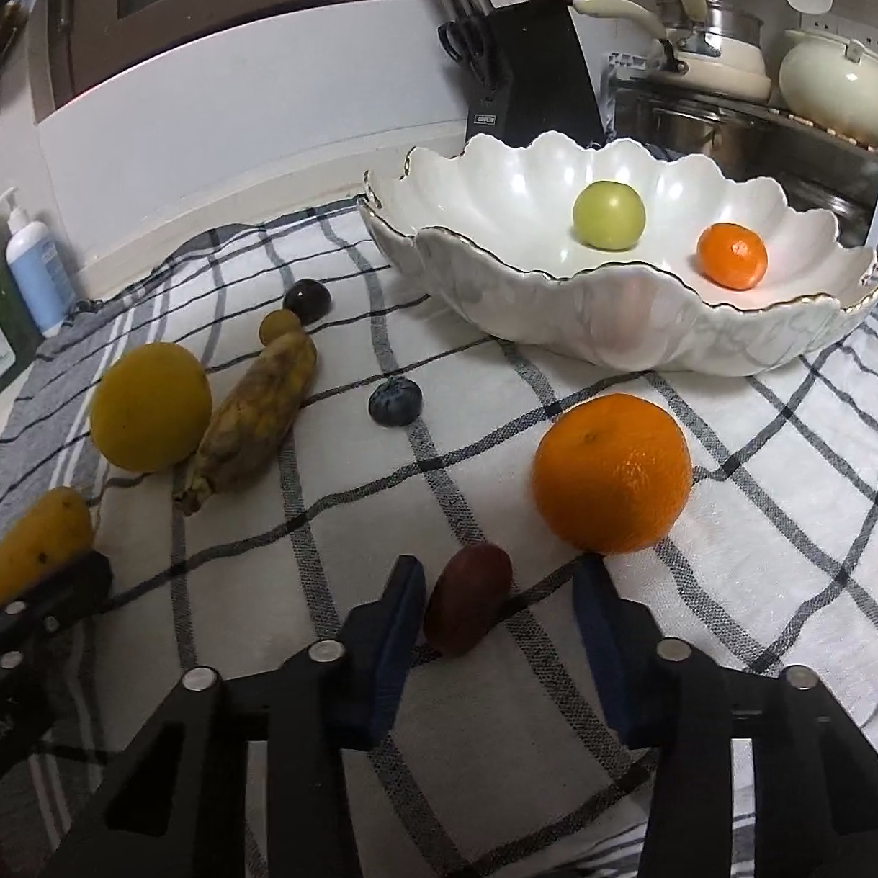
Operator: Looking at the picture, what's the actual width of the small dark red fruit near (468, 606) (centimetres)? Round it. Leave out the unit.
Robot: 2
Operator: checking depth order, the white scalloped bowl near (608, 329) or the green fruit near (608, 215) nearer the camera?
Robot: white scalloped bowl
Operator: What would you say the width of the orange near (611, 472) is (centimetres)? Round it. Leave out the unit.
Robot: 4
Operator: How far are the white scalloped bowl near (608, 329) and the green fruit near (608, 215) from each other (centimetres)? Round it. Leave out the unit.
Robot: 15
Operator: the tangerine near (731, 255) or the orange near (611, 472) nearer to camera
Robot: orange
Operator: how far away is the small dark red fruit near (468, 606) from the orange near (611, 472)
Measure in centimetres. Round it. Leave out the unit.
Robot: 5
